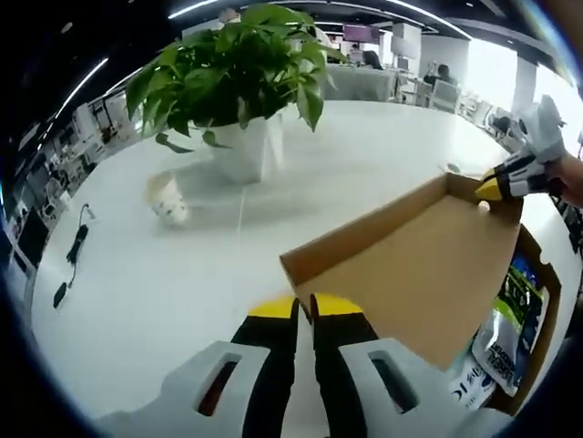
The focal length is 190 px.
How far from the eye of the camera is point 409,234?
0.649 feet

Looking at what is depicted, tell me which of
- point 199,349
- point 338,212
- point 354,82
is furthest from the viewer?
point 354,82

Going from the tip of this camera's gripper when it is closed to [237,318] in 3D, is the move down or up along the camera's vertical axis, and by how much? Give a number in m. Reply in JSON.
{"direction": "down", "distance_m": 0.071}

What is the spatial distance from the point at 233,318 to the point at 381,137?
0.532 meters

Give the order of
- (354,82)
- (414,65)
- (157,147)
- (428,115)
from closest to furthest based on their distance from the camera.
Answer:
(157,147) → (428,115) → (354,82) → (414,65)

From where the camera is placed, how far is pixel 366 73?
764 millimetres

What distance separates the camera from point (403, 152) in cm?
41.7

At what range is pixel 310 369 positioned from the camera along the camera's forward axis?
0.475ft

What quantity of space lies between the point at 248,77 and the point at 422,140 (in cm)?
51.7

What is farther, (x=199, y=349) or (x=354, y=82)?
(x=354, y=82)

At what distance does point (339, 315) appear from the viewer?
82mm

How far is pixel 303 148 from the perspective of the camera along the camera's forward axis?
0.439m

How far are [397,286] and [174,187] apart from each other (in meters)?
0.329

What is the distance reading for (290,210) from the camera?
0.300 metres

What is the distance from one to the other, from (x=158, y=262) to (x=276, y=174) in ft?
0.879

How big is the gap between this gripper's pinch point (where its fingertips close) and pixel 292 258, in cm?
4.1

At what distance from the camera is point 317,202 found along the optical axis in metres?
0.309

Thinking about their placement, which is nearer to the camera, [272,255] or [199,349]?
[199,349]

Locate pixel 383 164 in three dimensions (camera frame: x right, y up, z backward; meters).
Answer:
(0.181, 0.101, -0.380)

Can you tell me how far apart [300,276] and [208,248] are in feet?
0.523

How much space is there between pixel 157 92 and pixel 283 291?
0.290 metres

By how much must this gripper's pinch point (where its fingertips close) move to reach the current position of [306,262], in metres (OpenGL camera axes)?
(0.009, 0.005, -0.045)

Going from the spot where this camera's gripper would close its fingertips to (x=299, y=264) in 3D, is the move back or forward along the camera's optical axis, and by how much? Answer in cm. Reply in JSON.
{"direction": "forward", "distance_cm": 4.3}

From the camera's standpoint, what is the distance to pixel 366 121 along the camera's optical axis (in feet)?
1.856

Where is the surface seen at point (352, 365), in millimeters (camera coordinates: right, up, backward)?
(17, -50, -47)

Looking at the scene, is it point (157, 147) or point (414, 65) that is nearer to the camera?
point (157, 147)

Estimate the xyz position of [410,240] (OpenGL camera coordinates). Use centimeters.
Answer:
(12.4, -3.2, -19.0)
